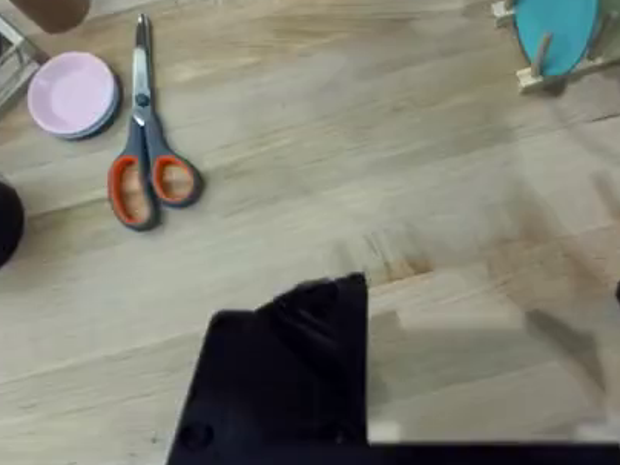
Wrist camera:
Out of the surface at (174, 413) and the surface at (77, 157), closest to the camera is the surface at (174, 413).
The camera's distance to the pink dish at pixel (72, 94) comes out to 53.5 cm.
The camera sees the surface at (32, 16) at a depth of 54.9 cm.
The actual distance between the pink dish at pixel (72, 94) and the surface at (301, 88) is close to 20.8 cm.
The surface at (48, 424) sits 47.4 cm from the camera.
